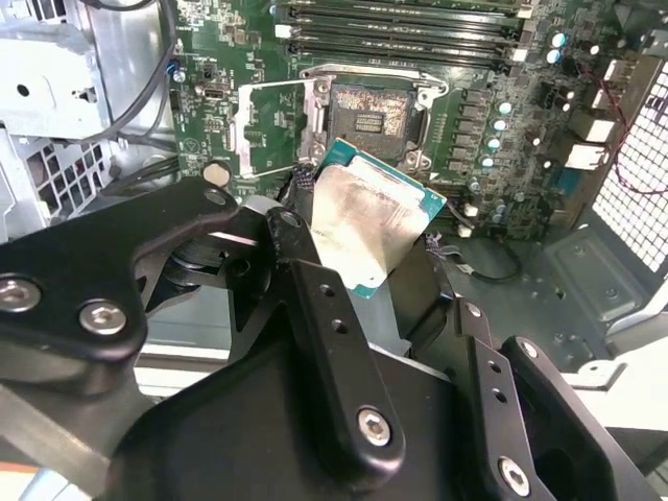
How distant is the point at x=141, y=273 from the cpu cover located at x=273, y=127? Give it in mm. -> The cpu cover located at x=273, y=127 and the point at x=141, y=273 sit about 241mm from each other.
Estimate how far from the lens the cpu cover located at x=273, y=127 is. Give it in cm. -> Seen from the camera, the cpu cover located at x=273, y=127 lies at a depth of 30.4cm.
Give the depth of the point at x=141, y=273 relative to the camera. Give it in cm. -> In camera coordinates, the point at x=141, y=273 has a depth of 8.2cm.
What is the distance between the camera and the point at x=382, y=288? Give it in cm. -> The point at x=382, y=288 has a depth from the camera of 29.7cm.
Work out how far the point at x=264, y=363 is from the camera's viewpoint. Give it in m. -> The distance from the camera to the point at x=264, y=363 is 0.073m.
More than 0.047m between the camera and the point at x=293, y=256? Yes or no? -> yes
